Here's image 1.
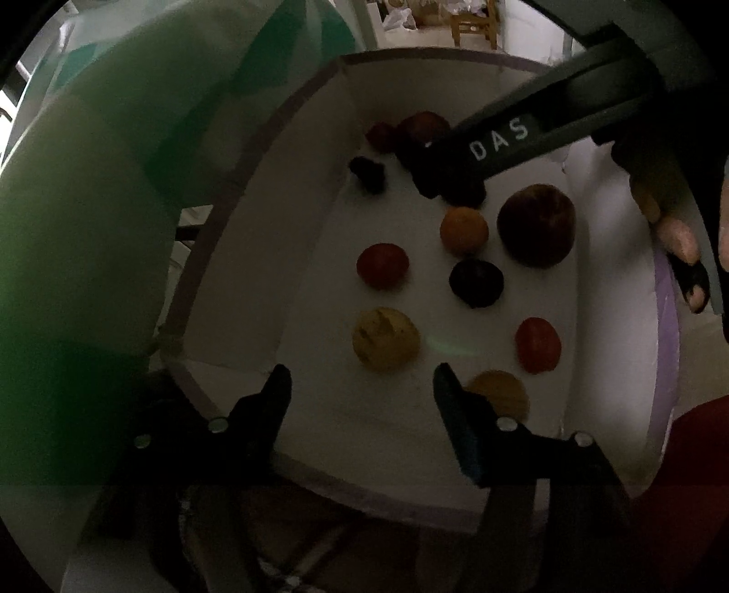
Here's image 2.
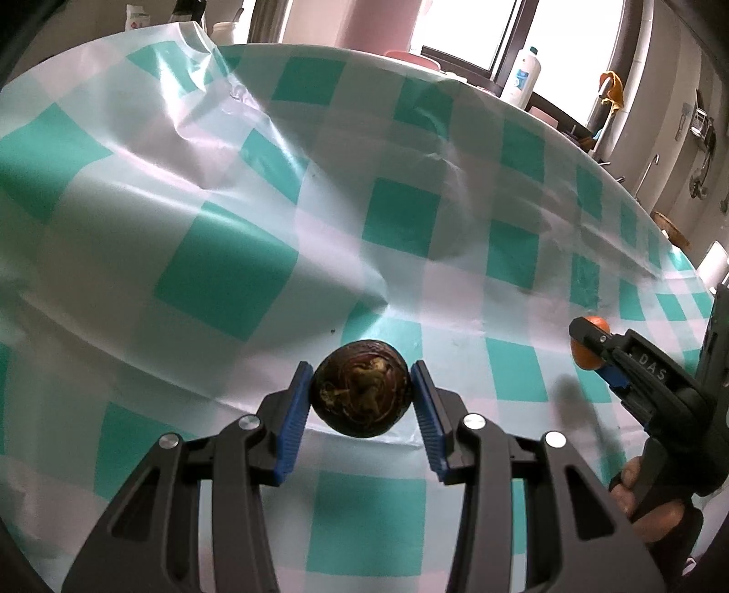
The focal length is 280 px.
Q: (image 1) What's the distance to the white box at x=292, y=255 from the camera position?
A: 229 mm.
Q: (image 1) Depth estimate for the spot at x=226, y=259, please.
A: 165 mm.
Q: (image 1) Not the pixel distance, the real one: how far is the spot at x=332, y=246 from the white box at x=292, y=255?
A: 42 mm.
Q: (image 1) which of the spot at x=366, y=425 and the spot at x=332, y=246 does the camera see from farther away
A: The spot at x=332, y=246.
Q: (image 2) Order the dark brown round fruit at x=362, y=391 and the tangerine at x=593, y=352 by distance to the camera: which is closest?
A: The dark brown round fruit.
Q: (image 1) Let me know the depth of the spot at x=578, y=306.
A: 180 mm.
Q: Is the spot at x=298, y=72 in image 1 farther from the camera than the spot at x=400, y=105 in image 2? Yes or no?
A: No.
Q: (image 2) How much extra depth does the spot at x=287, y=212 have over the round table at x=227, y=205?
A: 45 mm.
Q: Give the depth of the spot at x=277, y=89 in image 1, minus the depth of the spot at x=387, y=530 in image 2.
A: 60 mm.
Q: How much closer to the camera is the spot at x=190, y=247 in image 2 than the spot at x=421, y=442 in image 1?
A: 71 mm.
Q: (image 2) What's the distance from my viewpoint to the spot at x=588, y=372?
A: 208 mm.
